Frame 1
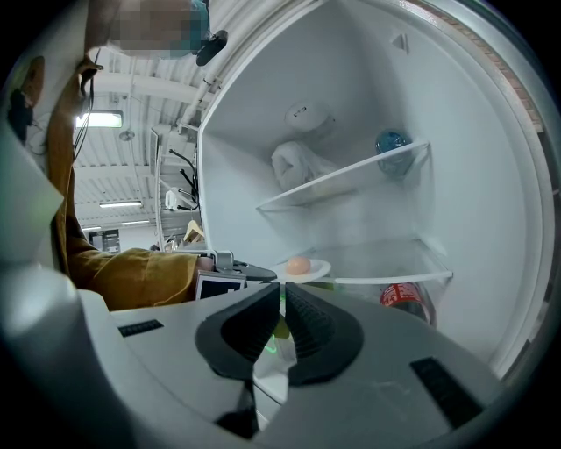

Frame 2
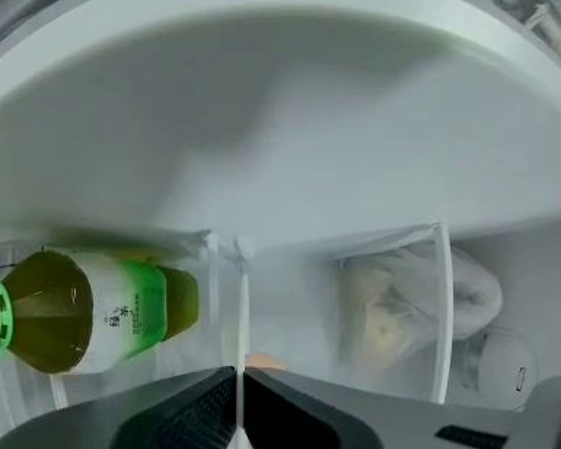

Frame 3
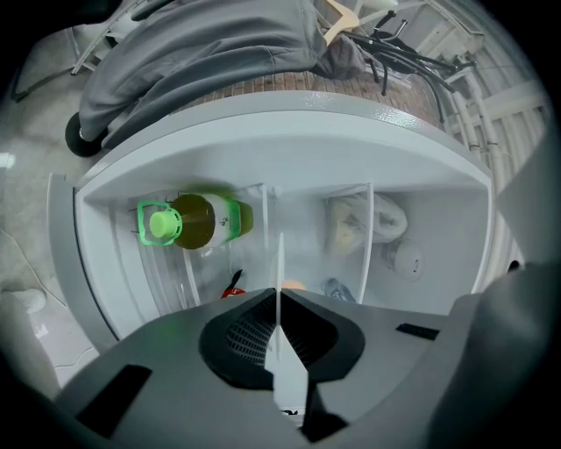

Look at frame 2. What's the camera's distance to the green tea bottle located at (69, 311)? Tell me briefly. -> Estimated at 0.084 metres.
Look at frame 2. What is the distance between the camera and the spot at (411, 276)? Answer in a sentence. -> That's 0.303 metres.
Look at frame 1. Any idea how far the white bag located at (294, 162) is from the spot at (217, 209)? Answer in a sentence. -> I get 0.257 metres.
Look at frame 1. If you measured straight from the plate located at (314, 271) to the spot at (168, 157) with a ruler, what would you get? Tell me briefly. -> Approximately 1.384 metres.
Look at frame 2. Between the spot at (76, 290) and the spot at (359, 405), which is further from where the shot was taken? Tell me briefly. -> Probably the spot at (76, 290).
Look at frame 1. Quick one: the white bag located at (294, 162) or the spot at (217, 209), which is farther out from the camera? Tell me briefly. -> Looks like the white bag located at (294, 162).
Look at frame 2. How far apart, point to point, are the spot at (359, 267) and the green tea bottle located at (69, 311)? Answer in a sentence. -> They're about 0.389 metres apart.
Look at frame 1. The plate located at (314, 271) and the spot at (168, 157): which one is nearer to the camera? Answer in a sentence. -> The plate located at (314, 271) is closer.
